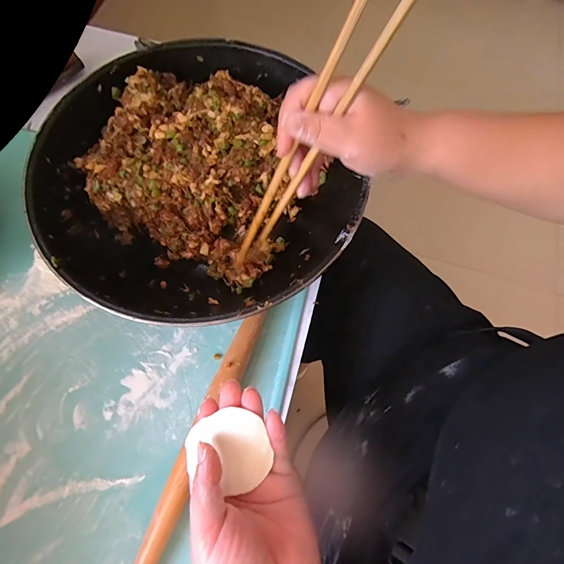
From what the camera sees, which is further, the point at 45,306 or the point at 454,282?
the point at 454,282

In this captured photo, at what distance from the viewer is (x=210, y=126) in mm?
368

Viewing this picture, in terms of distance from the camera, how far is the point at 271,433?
24.9 centimetres

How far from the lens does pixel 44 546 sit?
0.31 metres

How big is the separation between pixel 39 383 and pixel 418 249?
3.040 ft

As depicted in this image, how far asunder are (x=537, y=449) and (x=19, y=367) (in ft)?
1.39

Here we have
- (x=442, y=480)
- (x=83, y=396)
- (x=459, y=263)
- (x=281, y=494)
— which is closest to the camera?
(x=442, y=480)

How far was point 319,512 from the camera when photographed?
294 mm

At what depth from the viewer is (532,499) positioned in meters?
0.15

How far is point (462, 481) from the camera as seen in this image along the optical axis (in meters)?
0.18

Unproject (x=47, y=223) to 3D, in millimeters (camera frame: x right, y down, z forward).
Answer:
(-212, -53, 325)

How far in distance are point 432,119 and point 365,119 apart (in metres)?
0.06

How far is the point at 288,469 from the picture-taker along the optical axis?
0.821ft

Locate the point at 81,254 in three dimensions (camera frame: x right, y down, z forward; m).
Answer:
(-0.188, -0.026, 0.337)

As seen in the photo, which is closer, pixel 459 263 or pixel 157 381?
pixel 157 381

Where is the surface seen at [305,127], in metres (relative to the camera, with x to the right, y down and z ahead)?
(0.017, -0.107, 0.248)

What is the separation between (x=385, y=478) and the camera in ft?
0.90

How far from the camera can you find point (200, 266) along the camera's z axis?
15.65 inches

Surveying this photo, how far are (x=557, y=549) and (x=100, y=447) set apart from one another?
342 mm

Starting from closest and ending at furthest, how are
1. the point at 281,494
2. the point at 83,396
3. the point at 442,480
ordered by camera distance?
the point at 442,480 < the point at 281,494 < the point at 83,396

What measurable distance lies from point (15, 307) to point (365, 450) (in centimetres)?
37.4

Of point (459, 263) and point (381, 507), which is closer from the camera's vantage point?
point (381, 507)

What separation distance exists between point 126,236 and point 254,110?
19.2cm
